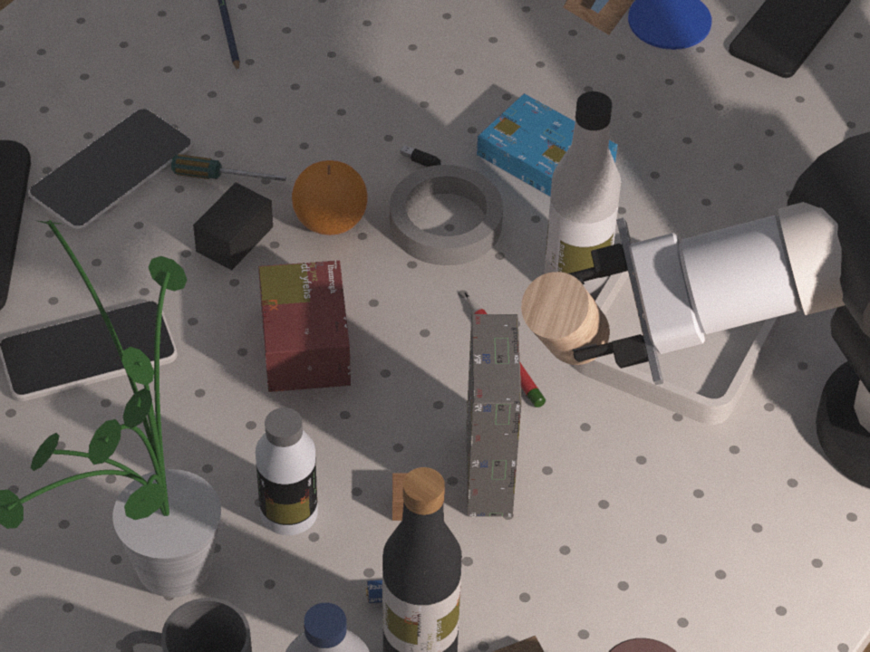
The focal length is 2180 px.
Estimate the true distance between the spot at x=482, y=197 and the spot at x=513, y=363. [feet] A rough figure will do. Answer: Straight line: 1 ft.
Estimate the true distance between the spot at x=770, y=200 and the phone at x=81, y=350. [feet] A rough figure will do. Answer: Straight line: 2 ft.
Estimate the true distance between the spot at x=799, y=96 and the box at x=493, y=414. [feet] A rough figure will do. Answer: Straight line: 2 ft.
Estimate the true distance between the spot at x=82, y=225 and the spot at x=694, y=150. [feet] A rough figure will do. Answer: Straight line: 2 ft.
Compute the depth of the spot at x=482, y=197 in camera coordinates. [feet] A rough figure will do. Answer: Maybe 7 ft.
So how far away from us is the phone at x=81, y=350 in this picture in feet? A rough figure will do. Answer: Approximately 6 ft.
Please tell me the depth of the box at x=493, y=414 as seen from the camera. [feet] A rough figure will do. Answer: Maybe 6 ft.
